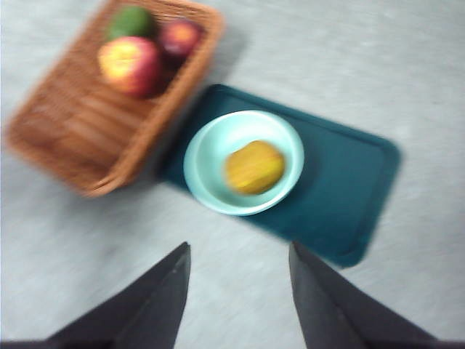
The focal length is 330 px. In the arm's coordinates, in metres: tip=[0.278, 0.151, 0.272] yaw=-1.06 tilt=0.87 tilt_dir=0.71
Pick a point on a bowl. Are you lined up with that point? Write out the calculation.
Bowl: at (211, 156)
Going straight down, the gripper lands at: (289, 311)
Error right in the image ≈ -0.078 m
Error up in the image ≈ 0.164 m
Image right, in the arm's axes = (cos(yaw), sin(yaw)) = (cos(-1.06), sin(-1.06)) = (0.489, -0.872)
Image up, in the arm's axes = (-sin(yaw), cos(yaw)) = (0.872, 0.489)
Move = error right * image right + error up * image up = -0.078 * (0.489, -0.872) + 0.164 * (0.872, 0.489) = (0.105, 0.148) m
Goal = tip + move = (0.278, 0.151) + (0.105, 0.148) = (0.383, 0.299) m
Distance to move = sqrt(0.105^2 + 0.148^2) = 0.181 m
Lined up (within 0.02 m)? 0.181 >= 0.02, so no
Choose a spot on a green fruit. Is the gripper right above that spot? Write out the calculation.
Green fruit: at (131, 22)
Going straight down, the gripper lands at: (289, 311)
Error right in the image ≈ -0.181 m
Error up in the image ≈ 0.352 m
Image right, in the arm's axes = (cos(yaw), sin(yaw)) = (cos(-1.06), sin(-1.06)) = (0.489, -0.872)
Image up, in the arm's axes = (-sin(yaw), cos(yaw)) = (0.872, 0.489)
Move = error right * image right + error up * image up = -0.181 * (0.489, -0.872) + 0.352 * (0.872, 0.489) = (0.218, 0.330) m
Goal = tip + move = (0.278, 0.151) + (0.218, 0.330) = (0.496, 0.481) m
Distance to move = sqrt(0.218^2 + 0.330^2) = 0.396 m
Lined up (within 0.02 m)? 0.396 >= 0.02, so no
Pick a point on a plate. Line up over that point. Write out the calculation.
Plate: at (349, 189)
Going straight down, the gripper lands at: (289, 311)
Error right in the image ≈ 0.075 m
Error up in the image ≈ 0.126 m
Image right, in the arm's axes = (cos(yaw), sin(yaw)) = (cos(-1.06), sin(-1.06)) = (0.489, -0.872)
Image up, in the arm's axes = (-sin(yaw), cos(yaw)) = (0.872, 0.489)
Move = error right * image right + error up * image up = 0.075 * (0.489, -0.872) + 0.126 * (0.872, 0.489) = (0.147, -0.004) m
Goal = tip + move = (0.278, 0.151) + (0.147, -0.004) = (0.425, 0.147) m
Distance to move = sqrt(0.147^2 + (-0.004)^2) = 0.147 m
Lined up before moving (within 0.02 m)? 0.147 >= 0.02, so no
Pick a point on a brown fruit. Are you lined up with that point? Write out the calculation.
Brown fruit: at (254, 167)
Going straight down, the gripper lands at: (289, 311)
Error right in the image ≈ -0.025 m
Error up in the image ≈ 0.138 m
Image right, in the arm's axes = (cos(yaw), sin(yaw)) = (cos(-1.06), sin(-1.06)) = (0.489, -0.872)
Image up, in the arm's axes = (-sin(yaw), cos(yaw)) = (0.872, 0.489)
Move = error right * image right + error up * image up = -0.025 * (0.489, -0.872) + 0.138 * (0.872, 0.489) = (0.108, 0.089) m
Goal = tip + move = (0.278, 0.151) + (0.108, 0.089) = (0.386, 0.240) m
Distance to move = sqrt(0.108^2 + 0.089^2) = 0.140 m
Lined up (within 0.02 m)? 0.140 >= 0.02, so no
